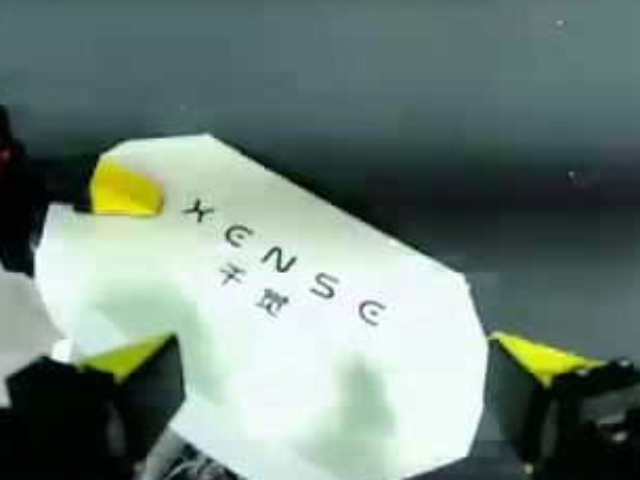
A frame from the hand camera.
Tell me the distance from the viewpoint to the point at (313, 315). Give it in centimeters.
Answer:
Roughly 22.0 centimeters.
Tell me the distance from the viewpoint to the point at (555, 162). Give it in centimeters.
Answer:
Roughly 26.6 centimeters.
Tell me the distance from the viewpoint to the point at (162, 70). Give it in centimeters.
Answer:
Roughly 33.6 centimeters.
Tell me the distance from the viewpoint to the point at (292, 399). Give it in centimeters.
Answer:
Roughly 18.6 centimeters.
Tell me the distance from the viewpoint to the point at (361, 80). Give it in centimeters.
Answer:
Roughly 29.4 centimeters.
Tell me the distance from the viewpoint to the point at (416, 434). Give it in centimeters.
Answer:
Roughly 18.6 centimeters.
